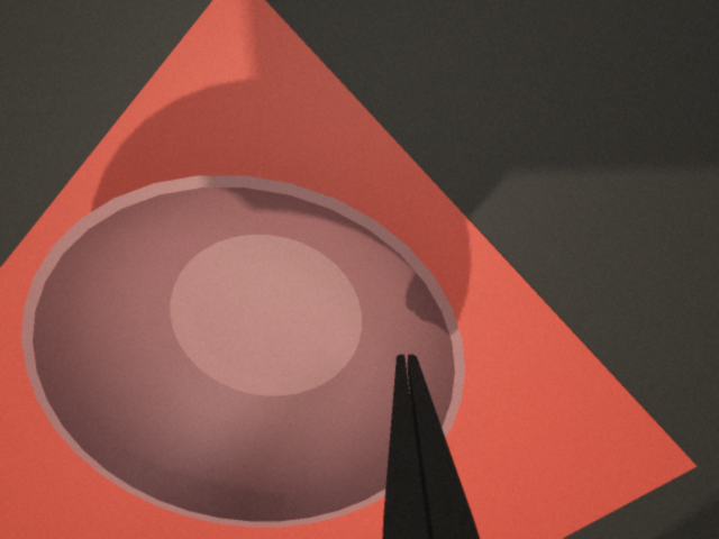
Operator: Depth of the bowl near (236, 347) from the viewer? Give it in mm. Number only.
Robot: 185
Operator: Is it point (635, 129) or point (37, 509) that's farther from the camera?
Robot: point (37, 509)
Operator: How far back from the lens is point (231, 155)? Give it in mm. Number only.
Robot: 156
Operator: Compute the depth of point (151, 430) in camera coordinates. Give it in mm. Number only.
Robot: 178
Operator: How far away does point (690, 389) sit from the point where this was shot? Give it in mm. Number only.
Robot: 201
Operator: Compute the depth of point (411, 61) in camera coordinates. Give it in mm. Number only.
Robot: 145
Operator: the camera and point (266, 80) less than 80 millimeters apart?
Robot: No
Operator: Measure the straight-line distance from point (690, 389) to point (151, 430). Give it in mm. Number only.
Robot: 210
